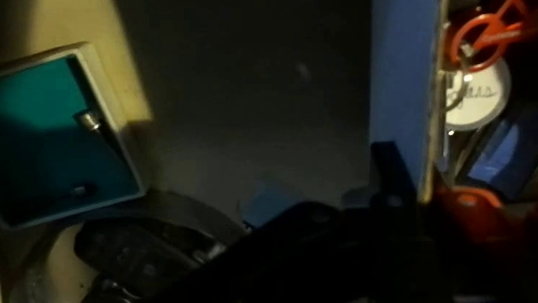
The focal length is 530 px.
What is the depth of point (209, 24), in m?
0.230
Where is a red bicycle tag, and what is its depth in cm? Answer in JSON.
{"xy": [499, 28], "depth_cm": 19.8}
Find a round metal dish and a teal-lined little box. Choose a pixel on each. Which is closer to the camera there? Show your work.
Round metal dish: pixel (46, 293), depth ≈ 27.2 cm
Teal-lined little box: pixel (32, 140), depth ≈ 24.0 cm
Depths: 24.0 < 27.2
Closer: teal-lined little box
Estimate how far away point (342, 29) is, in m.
0.231
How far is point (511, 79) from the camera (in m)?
0.213
